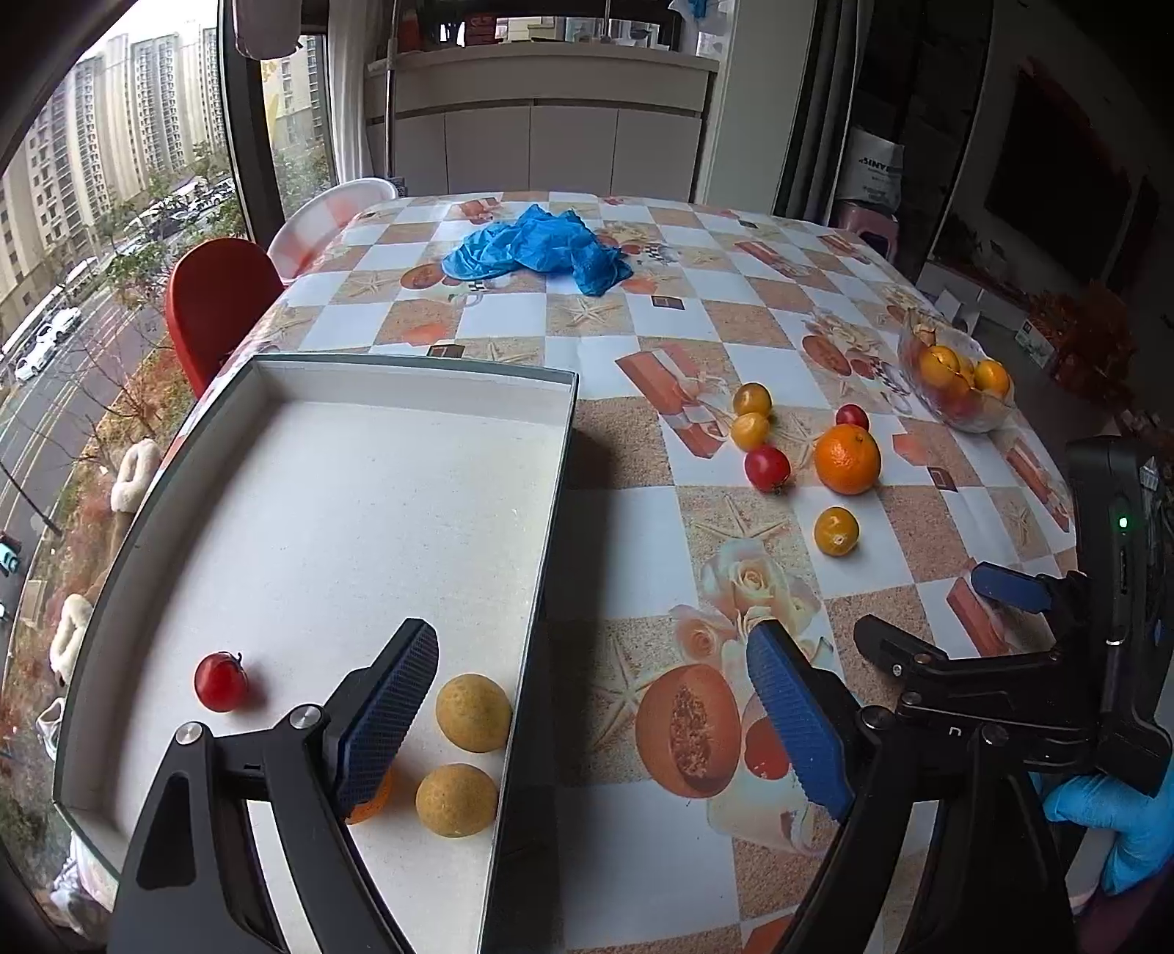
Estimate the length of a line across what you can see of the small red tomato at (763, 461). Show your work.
Physical size: about 2.4 cm
Edge pixels: (756, 446), (778, 489)
Size in pixels = sqrt((778 - 756)^2 + (489 - 446)^2) = 48 px
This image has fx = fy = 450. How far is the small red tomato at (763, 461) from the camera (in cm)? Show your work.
Distance from the camera = focal length * physical size / size in pixels = 450 * 2.4 / 48 = 22.5 cm
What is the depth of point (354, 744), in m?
0.066
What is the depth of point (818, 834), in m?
0.125
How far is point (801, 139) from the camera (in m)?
1.041
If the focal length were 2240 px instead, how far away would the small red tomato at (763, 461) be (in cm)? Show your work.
Distance from the camera = focal length * physical size / size in pixels = 2240 * 2.4 / 48 = 112.0 cm
